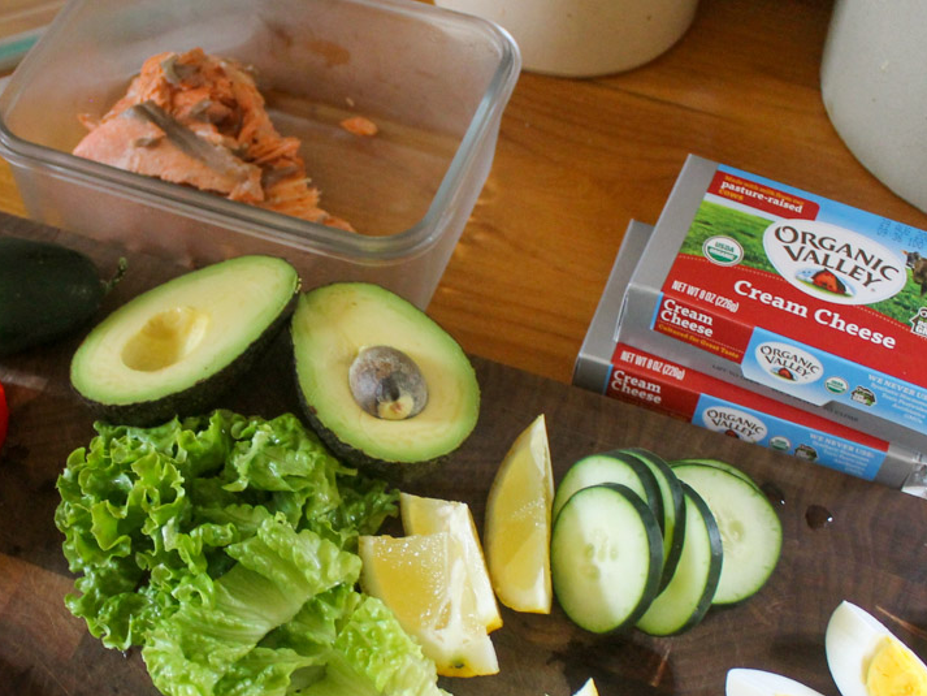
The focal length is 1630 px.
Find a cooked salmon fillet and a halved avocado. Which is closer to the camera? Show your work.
Cooked salmon fillet: pixel (204, 135), depth ~ 58.8 cm
Halved avocado: pixel (182, 340), depth ~ 53.1 cm
Compare the depths: 53.1 < 58.8
Answer: halved avocado
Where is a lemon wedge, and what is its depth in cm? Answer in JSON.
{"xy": [520, 522], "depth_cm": 52.4}
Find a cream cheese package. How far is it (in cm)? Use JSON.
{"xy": [775, 411], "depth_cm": 53.4}
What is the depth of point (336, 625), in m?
0.489
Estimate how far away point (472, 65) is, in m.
0.601
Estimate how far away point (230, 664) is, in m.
0.476
